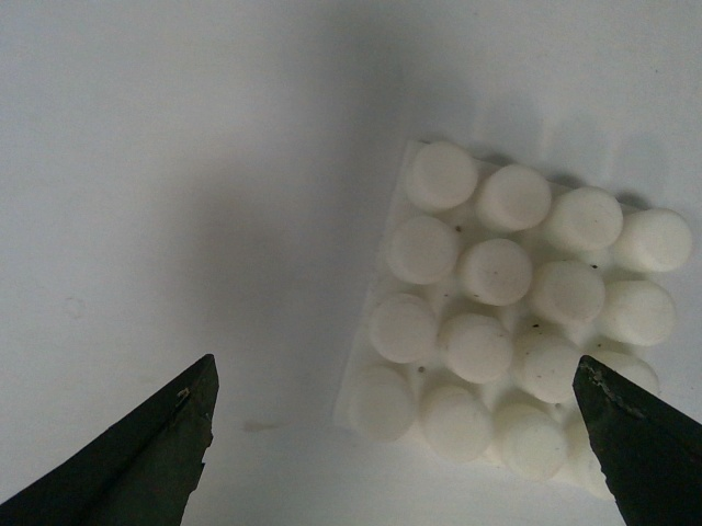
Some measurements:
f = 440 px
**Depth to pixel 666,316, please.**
It's about 19 centimetres away.

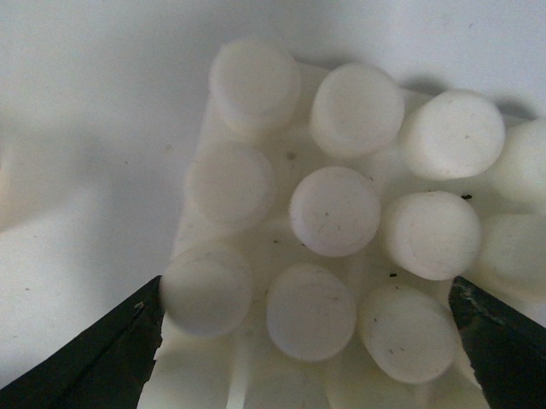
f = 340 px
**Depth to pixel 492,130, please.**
It's about 10 centimetres away.

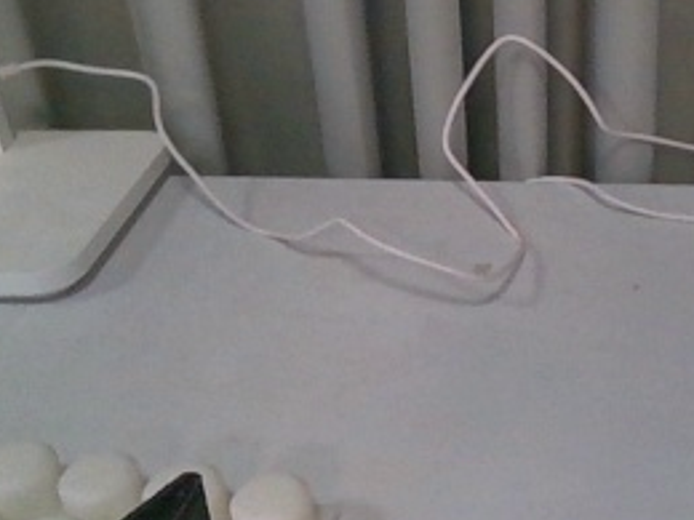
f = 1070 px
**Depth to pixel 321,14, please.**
It's about 61 centimetres away.

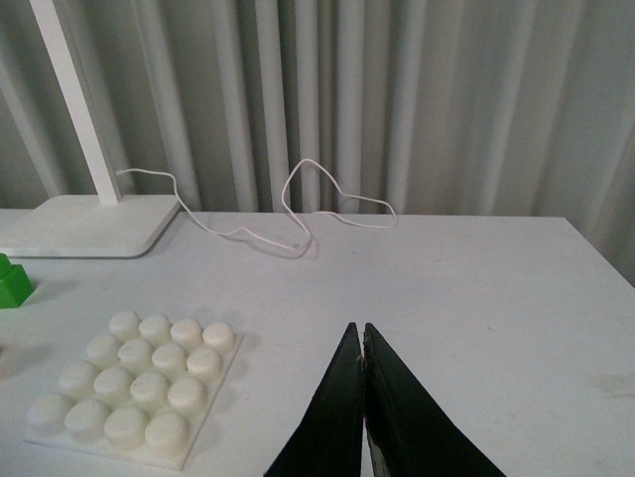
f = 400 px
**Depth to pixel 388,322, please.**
It's about 39 centimetres away.

